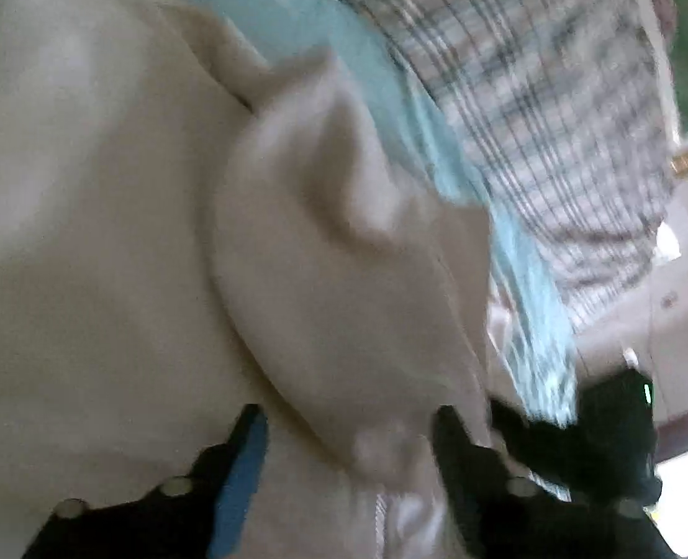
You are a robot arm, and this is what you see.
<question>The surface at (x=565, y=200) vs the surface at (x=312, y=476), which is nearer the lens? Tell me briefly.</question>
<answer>Closer: the surface at (x=312, y=476)</answer>
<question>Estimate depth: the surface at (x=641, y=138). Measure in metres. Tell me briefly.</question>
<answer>Depth: 0.496 m.</answer>
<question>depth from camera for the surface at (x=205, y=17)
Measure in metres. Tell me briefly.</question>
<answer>Estimated at 0.176 m.</answer>
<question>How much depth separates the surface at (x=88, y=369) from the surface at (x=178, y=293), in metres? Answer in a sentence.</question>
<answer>The surface at (x=178, y=293) is 0.035 m farther back.</answer>
